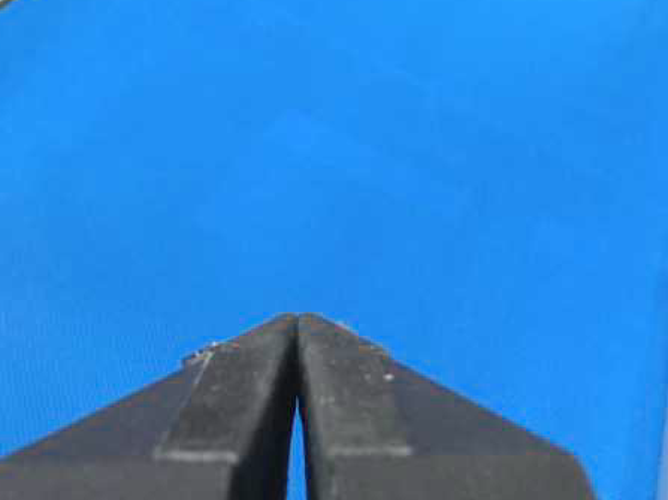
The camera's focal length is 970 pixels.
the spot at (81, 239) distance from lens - 29 centimeters
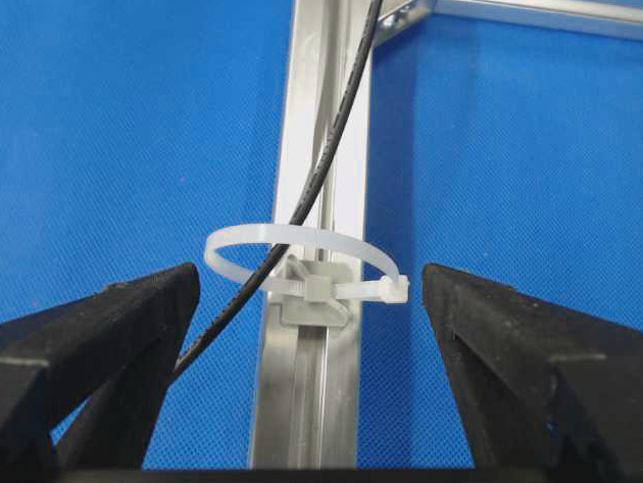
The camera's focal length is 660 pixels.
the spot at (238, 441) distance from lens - 21 centimeters
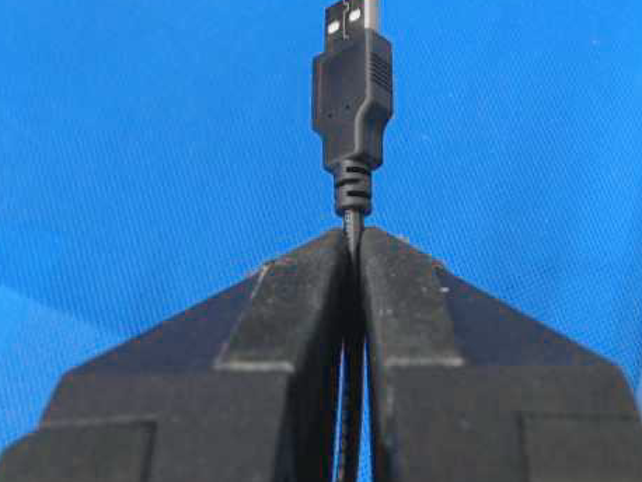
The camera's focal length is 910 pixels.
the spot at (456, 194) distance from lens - 25 centimeters
